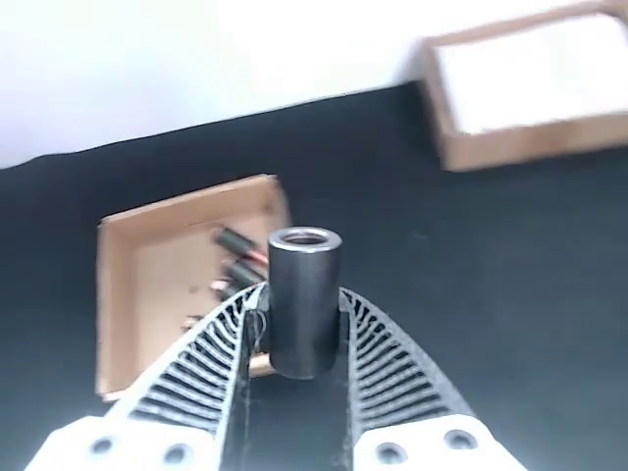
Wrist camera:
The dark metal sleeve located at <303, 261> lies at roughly 114mm from the camera.
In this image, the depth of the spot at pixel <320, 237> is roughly 127mm.
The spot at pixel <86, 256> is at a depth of 439mm.
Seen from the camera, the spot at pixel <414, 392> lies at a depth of 94mm.
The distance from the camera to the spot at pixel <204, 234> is 417mm.
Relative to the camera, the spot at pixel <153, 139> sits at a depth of 491mm.
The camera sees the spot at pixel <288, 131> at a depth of 461mm.
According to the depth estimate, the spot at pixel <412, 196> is 400mm from the camera.
